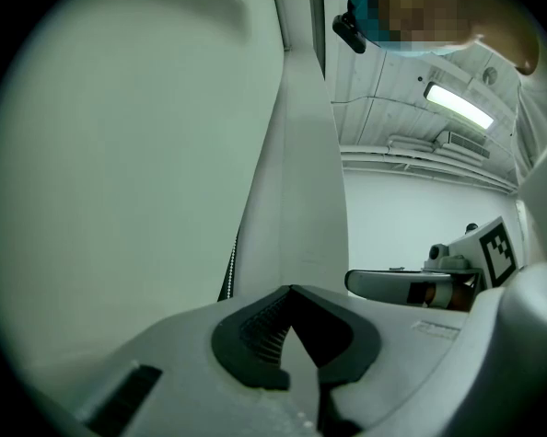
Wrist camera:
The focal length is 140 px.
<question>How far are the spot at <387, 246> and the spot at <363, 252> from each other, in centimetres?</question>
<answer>36.1 centimetres</answer>
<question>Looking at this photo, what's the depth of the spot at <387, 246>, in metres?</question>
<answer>1.464 metres</answer>
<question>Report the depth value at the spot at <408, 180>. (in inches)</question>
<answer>61.8 inches</answer>
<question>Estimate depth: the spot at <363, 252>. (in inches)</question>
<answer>60.1 inches</answer>
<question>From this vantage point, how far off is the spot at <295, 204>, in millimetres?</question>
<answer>285 millimetres</answer>
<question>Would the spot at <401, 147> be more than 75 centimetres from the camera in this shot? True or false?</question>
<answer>true</answer>
